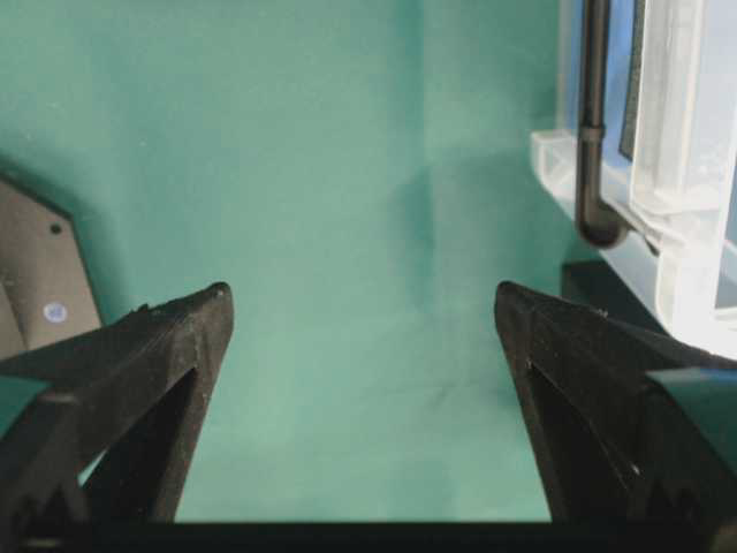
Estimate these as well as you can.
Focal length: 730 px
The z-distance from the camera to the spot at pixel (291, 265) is 0.400 m.
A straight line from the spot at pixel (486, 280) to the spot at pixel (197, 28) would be 0.205 m long.
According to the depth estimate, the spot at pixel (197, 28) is 0.340 m from the camera.
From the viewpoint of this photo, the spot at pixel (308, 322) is 0.417 m away.
